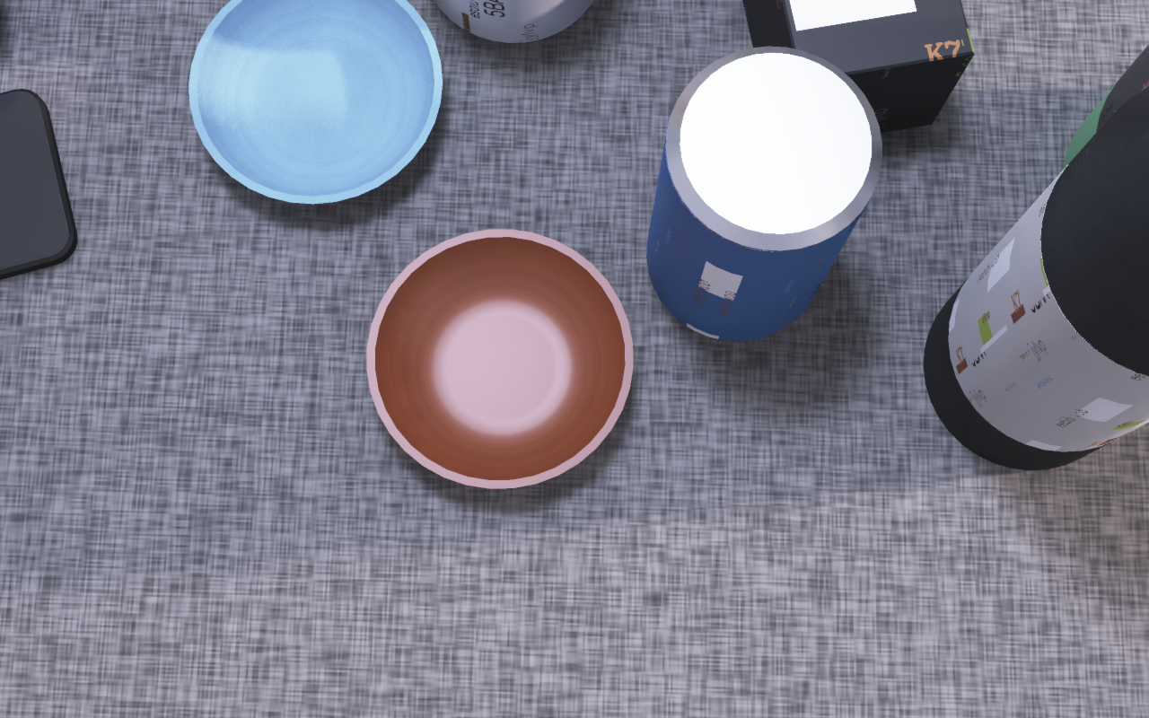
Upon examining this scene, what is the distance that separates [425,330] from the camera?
0.593 metres

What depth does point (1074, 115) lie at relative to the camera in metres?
0.621

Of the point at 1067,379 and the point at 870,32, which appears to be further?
the point at 870,32

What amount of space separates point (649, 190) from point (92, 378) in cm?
21.8

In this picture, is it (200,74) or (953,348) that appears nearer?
(953,348)

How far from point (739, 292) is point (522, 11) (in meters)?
0.142

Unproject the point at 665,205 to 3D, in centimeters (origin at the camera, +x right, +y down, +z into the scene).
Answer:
(2.9, -4.9, 51.6)

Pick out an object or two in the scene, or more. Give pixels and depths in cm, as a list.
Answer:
- can (758,190): 48.4 cm

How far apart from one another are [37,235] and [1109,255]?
1.260 feet

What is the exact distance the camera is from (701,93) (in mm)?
491

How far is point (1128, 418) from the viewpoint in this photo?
49.4 cm

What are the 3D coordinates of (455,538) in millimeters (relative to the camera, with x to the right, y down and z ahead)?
(-43, 64, 582)

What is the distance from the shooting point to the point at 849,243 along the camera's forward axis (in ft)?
1.996

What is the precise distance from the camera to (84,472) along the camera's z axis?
0.586m

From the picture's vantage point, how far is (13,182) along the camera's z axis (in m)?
0.602

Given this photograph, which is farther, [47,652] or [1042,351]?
[47,652]

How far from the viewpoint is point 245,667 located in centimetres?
57.1

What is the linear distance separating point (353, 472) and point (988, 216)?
257 mm
